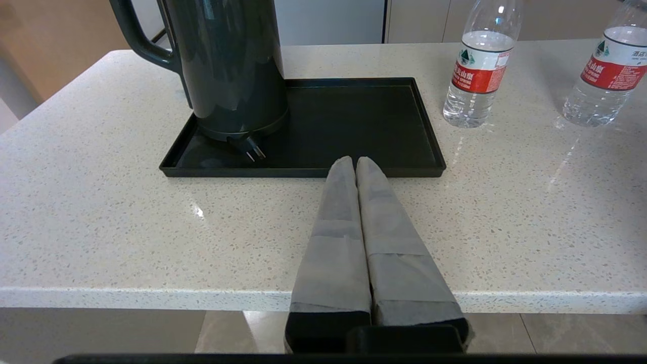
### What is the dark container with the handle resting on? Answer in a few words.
On a black tray

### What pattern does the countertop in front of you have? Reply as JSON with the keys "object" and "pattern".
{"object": "countertop", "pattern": "speckled"}

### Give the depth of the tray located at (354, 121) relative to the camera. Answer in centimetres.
Around 49.2 centimeters.

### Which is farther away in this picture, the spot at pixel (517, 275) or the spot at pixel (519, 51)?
The spot at pixel (519, 51).

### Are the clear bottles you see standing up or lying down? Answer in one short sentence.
The bottles are standing upright.

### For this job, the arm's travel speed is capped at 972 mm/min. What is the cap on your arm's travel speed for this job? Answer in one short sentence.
My arm's travel speed is capped at 972 mm/min.

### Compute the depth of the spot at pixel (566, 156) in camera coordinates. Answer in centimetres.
I'd estimate 42.0 centimeters.

